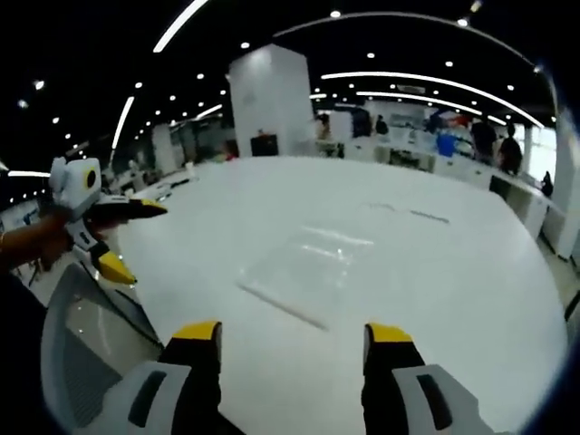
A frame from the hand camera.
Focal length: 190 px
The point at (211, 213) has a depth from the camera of 56.6cm.
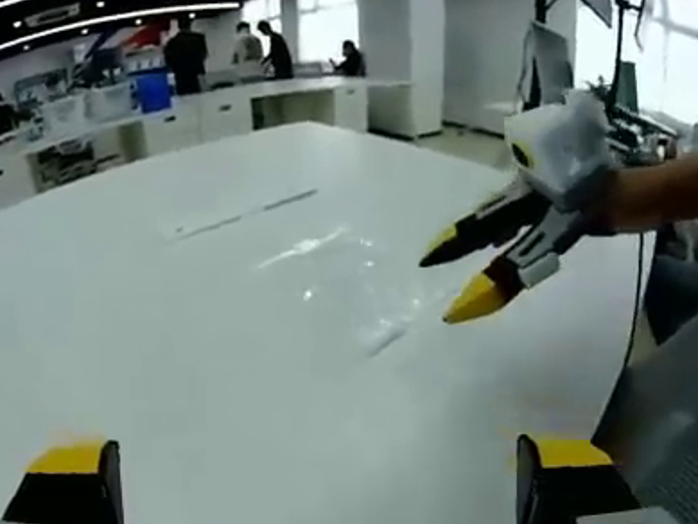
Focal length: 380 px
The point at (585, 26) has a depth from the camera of 310.1cm.
